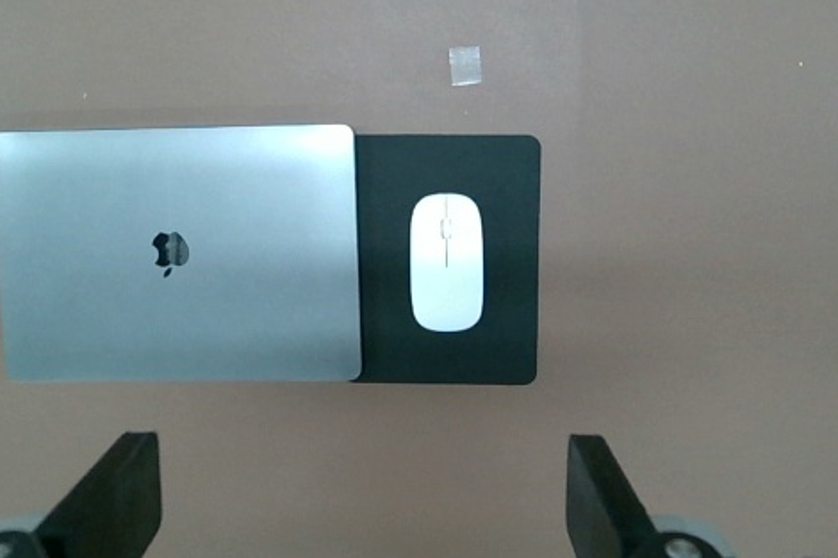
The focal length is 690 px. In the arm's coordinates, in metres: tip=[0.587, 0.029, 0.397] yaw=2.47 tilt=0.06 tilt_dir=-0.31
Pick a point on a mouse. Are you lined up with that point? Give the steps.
Mouse: at (444, 218)
Going straight down, the gripper lands at: (424, 212)
Offset right in the image ≈ 0.017 m
Offset up in the image ≈ -0.005 m
Image right, in the arm's axes = (cos(yaw), sin(yaw)) = (cos(2.47), sin(2.47)) = (-0.783, 0.622)
Image up, in the arm's axes = (-sin(yaw), cos(yaw)) = (-0.622, -0.783)
Move = offset right * image right + offset up * image up = 0.017 * (-0.783, 0.622) + (-0.005) * (-0.622, -0.783) = (-0.010, 0.014) m
New position = tip + move = (0.587, 0.029) + (-0.010, 0.014) = (0.577, 0.043) m
Distance to move = sqrt((-0.010)^2 + 0.014^2) = 0.017 m
Lined up (within 0.02 m)? 0.017 < 0.02, so yes
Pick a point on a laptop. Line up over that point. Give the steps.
Laptop: at (172, 254)
Going straight down, the gripper lands at: (424, 212)
Offset right in the image ≈ -0.206 m
Offset up in the image ≈ -0.031 m
Image right, in the arm's axes = (cos(yaw), sin(yaw)) = (cos(2.47), sin(2.47)) = (-0.783, 0.622)
Image up, in the arm's axes = (-sin(yaw), cos(yaw)) = (-0.622, -0.783)
Move = offset right * image right + offset up * image up = -0.206 * (-0.783, 0.622) + (-0.031) * (-0.622, -0.783) = (0.181, -0.104) m
New position = tip + move = (0.587, 0.029) + (0.181, -0.104) = (0.768, -0.075) m
Distance to move = sqrt(0.181^2 + (-0.104)^2) = 0.209 m
Lined up already (within 0.02 m)? 0.209 >= 0.02, so no
